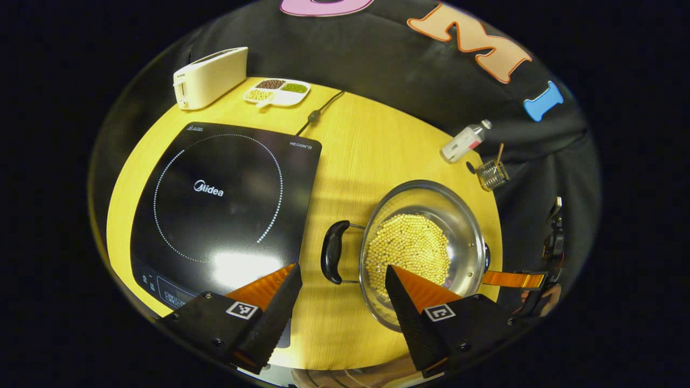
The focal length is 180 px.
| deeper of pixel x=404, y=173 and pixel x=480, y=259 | Pixel x=404, y=173 |
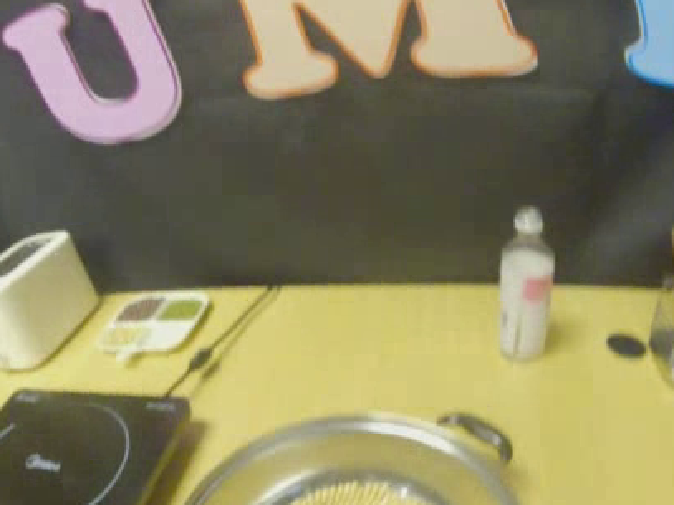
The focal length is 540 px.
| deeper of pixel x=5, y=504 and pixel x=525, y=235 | Pixel x=525, y=235 |
